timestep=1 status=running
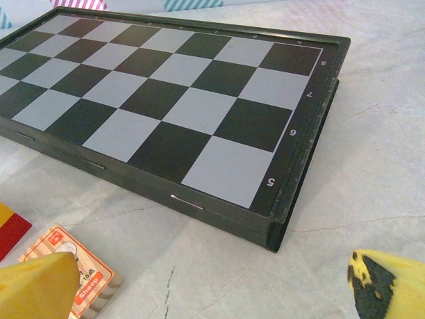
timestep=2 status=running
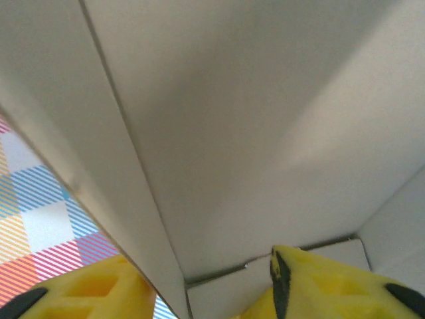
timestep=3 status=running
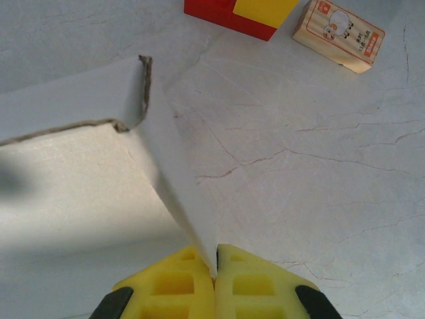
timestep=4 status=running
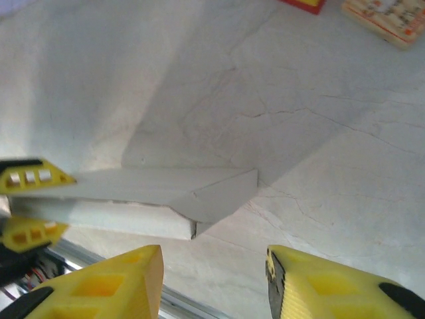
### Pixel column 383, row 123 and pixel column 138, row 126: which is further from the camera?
pixel column 138, row 126

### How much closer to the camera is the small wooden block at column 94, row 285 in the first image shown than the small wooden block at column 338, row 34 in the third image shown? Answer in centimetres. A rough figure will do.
3 cm

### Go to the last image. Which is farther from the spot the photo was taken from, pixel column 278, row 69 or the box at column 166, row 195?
pixel column 278, row 69

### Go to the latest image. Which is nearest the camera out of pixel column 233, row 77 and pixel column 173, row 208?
pixel column 173, row 208

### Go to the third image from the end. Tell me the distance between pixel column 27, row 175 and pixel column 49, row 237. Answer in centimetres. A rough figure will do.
14 cm

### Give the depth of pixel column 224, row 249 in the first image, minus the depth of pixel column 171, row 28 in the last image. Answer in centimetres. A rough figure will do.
-13 cm

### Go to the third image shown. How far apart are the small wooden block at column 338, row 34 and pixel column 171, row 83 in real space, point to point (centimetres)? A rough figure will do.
12 cm

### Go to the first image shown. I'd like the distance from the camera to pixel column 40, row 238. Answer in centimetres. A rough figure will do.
17 cm

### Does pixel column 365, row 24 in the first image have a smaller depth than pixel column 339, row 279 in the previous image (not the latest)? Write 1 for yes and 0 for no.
0

